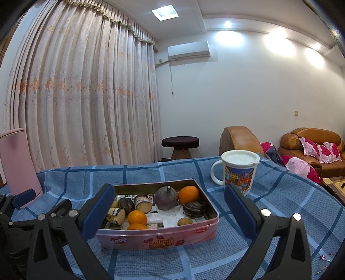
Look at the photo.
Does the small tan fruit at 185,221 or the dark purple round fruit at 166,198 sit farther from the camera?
Farther: the dark purple round fruit
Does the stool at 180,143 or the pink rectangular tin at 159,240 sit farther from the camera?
Farther: the stool
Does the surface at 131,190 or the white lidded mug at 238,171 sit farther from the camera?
Farther: the surface at 131,190
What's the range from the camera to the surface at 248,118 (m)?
Roughly 2.05 m from the viewpoint.
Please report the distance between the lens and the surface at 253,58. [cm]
The camera is 169 cm from the surface at 253,58.
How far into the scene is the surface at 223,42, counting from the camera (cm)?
About 181 cm.
